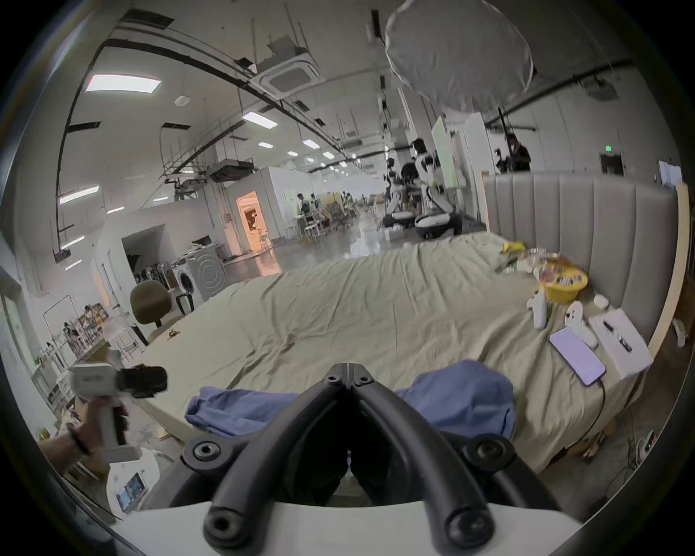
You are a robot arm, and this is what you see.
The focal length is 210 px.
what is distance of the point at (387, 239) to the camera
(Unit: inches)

Estimated at 140.3 inches.

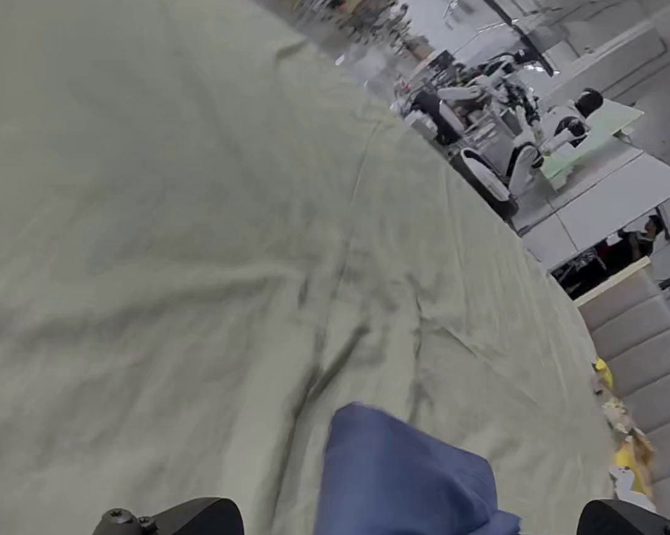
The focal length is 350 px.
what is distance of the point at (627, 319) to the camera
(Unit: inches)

Estimated at 37.9 inches.

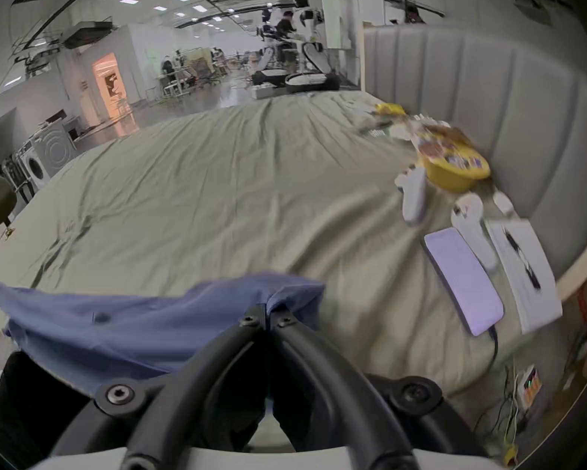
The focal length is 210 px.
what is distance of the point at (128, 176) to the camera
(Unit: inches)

Estimated at 19.2 inches.

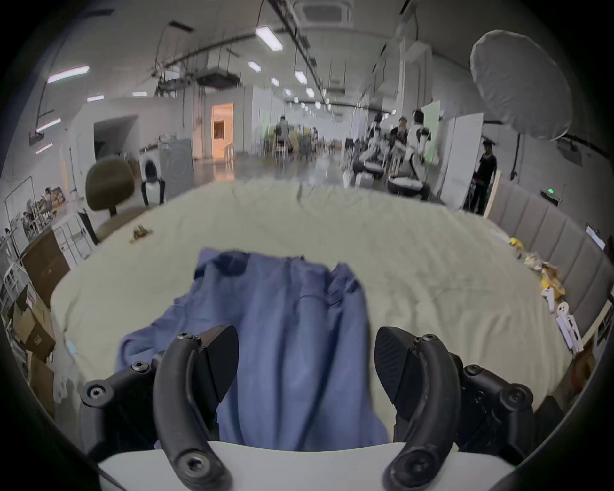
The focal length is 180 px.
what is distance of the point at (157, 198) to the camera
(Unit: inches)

Estimated at 71.7 inches.

